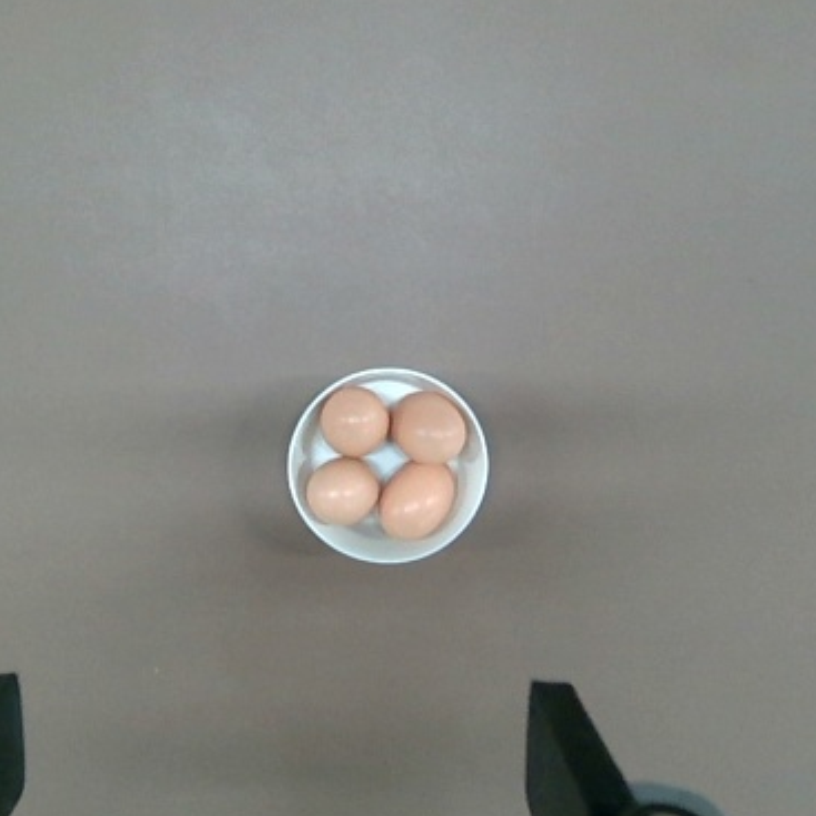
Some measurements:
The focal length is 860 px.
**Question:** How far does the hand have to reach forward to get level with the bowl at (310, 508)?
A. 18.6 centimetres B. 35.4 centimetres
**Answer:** B. 35.4 centimetres

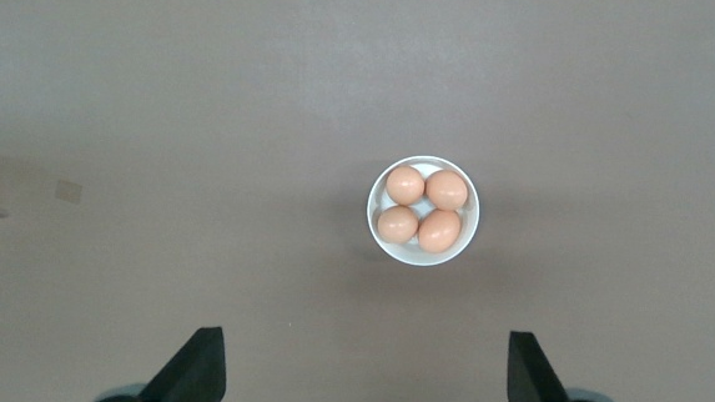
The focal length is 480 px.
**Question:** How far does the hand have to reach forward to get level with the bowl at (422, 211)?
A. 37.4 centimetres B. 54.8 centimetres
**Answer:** A. 37.4 centimetres

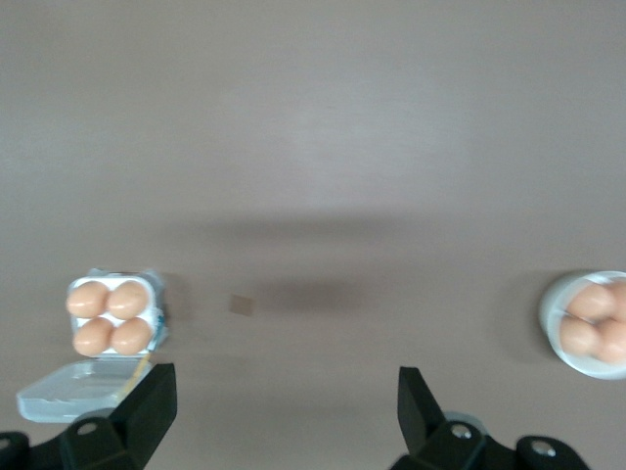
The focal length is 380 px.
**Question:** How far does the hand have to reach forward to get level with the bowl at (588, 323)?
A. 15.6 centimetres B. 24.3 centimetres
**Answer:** B. 24.3 centimetres

